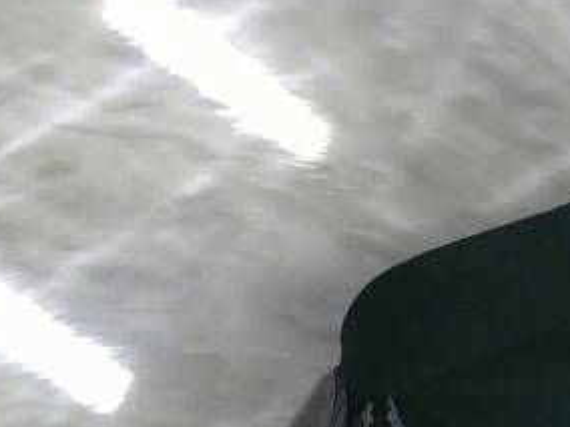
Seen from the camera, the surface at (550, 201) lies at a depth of 10 in.
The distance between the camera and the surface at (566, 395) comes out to 10 in.
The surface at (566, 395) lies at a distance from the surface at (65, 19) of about 8 in.
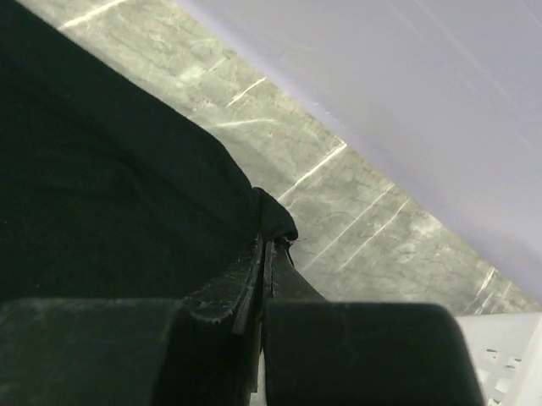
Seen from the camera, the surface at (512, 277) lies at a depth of 10 in.
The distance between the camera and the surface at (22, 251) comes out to 6 in.
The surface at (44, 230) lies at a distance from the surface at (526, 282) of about 13 in.
